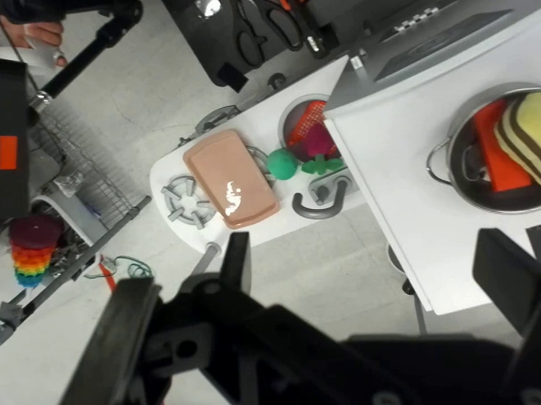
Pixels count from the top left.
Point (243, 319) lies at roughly 0.10 m from the camera.
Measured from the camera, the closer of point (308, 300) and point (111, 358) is point (111, 358).
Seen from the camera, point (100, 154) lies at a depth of 1.62 m.
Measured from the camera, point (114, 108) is 1.51 m away.
